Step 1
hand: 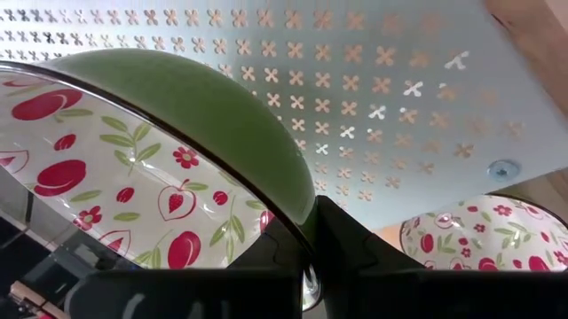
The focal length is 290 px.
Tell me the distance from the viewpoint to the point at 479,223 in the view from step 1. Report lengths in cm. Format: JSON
{"result_cm": 27.4}
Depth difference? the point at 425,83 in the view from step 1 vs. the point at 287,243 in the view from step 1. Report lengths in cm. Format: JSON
{"result_cm": 3.0}
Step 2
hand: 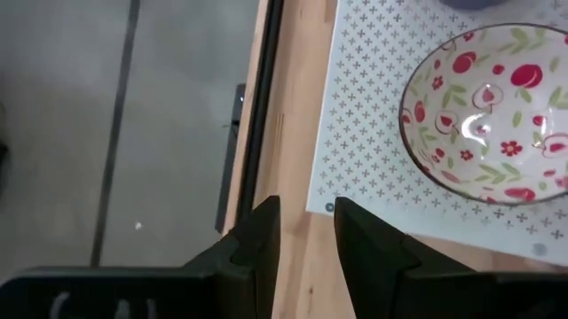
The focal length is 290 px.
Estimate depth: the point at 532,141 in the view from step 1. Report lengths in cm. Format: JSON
{"result_cm": 9.6}
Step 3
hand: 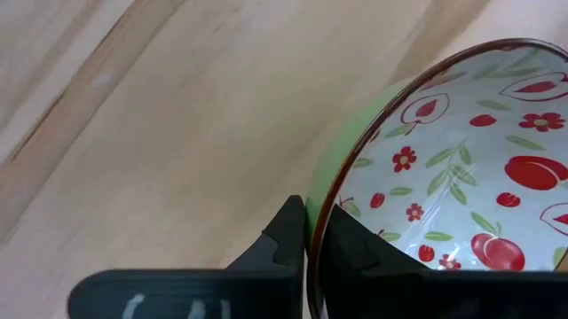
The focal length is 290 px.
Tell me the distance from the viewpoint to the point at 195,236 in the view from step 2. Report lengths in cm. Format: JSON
{"result_cm": 146.3}
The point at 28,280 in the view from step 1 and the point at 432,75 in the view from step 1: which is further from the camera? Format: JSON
{"result": "point at 28,280 in the view from step 1"}
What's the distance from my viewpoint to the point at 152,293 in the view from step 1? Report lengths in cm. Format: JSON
{"result_cm": 3.5}
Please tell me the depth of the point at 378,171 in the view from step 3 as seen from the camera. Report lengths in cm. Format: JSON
{"result_cm": 12.5}
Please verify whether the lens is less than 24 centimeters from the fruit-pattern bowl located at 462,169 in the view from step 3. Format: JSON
{"result": true}
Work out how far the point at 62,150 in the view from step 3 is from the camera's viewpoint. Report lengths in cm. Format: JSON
{"result_cm": 10.6}
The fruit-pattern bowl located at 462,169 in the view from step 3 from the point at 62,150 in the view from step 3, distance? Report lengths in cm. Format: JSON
{"result_cm": 16.8}
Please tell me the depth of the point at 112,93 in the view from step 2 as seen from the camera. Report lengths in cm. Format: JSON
{"result_cm": 168.7}
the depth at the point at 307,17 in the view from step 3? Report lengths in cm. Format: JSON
{"result_cm": 12.7}
